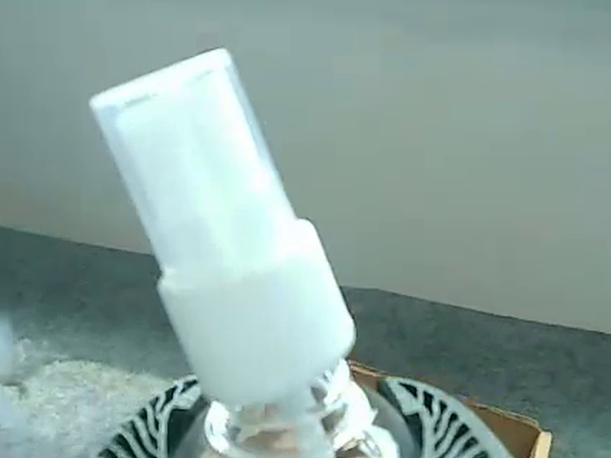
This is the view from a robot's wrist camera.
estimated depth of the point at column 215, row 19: 45.6cm
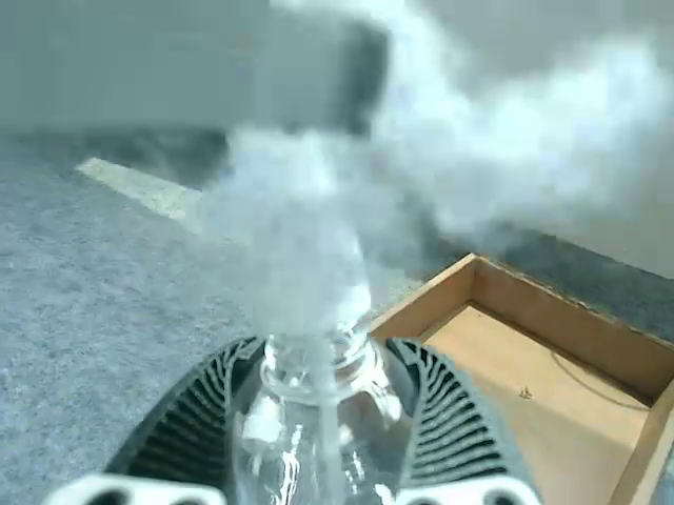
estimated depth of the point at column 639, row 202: 41.3cm
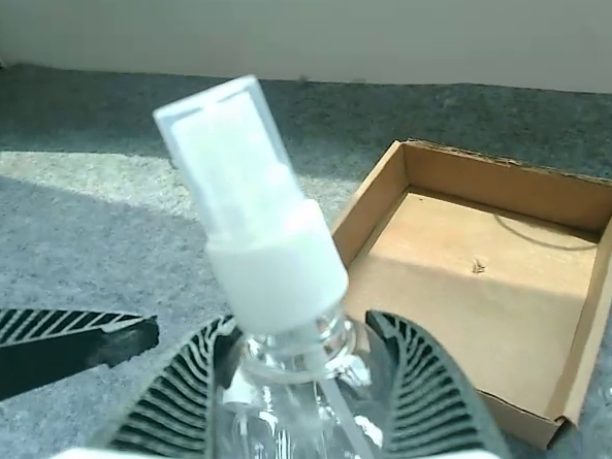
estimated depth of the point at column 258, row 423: 9.9cm
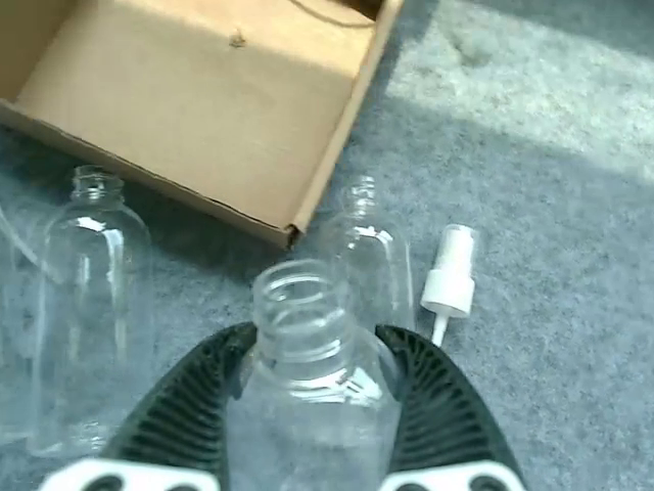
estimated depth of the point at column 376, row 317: 22.1cm
